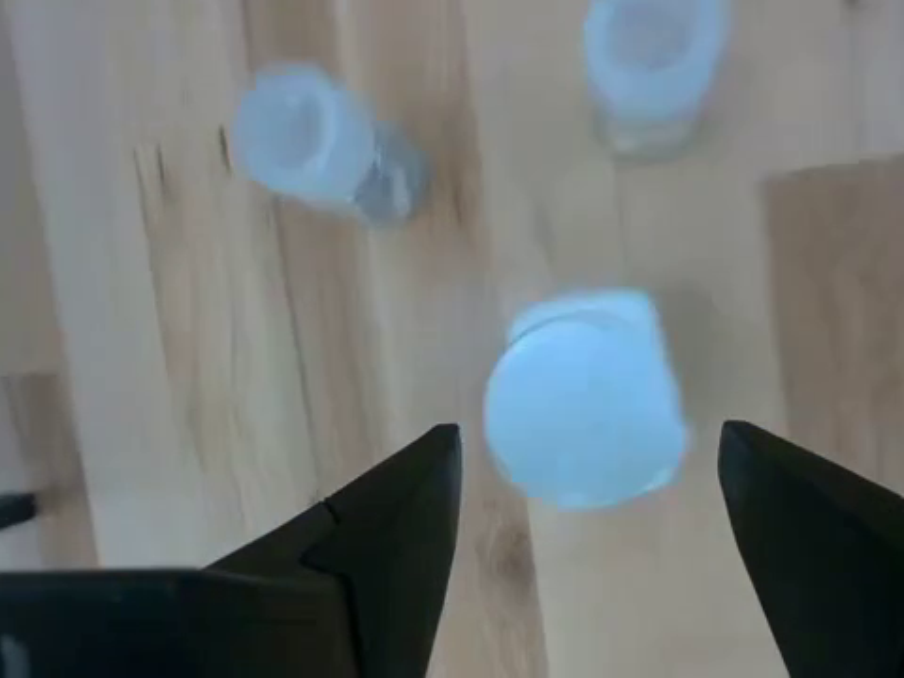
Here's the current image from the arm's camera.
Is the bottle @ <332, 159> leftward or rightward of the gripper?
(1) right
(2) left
2
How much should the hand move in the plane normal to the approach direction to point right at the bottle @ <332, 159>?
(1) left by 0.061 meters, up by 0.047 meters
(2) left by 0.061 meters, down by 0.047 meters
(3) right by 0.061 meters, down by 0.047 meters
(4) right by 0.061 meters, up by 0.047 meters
1
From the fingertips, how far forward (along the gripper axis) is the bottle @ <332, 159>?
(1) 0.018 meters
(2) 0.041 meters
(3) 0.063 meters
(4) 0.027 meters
3
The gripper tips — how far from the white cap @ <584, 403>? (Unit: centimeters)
1.3 centimeters
